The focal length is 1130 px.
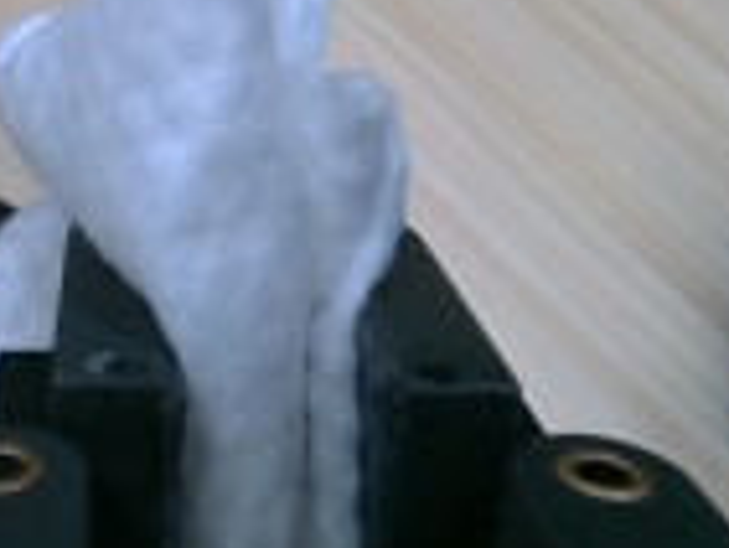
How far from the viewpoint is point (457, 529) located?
0.263 feet

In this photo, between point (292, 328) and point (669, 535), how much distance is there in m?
0.030

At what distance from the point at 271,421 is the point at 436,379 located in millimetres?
13

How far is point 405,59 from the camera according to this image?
0.251 m

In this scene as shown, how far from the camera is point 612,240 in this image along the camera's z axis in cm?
23.3

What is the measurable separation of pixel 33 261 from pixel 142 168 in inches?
0.72

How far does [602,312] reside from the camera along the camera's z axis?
223 millimetres

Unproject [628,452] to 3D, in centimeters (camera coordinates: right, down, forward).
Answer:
(1.6, 1.1, 7.6)

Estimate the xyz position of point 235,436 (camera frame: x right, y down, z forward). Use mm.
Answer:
(-10, 12, 83)

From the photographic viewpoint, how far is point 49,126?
90 millimetres

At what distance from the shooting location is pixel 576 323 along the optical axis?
0.724ft

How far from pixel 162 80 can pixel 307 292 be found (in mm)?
20

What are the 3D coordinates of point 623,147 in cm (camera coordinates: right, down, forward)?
(5.1, -2.7, 24.8)

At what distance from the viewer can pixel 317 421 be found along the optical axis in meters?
0.088

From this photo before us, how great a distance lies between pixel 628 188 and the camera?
24.1 cm

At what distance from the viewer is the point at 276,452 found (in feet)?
0.278
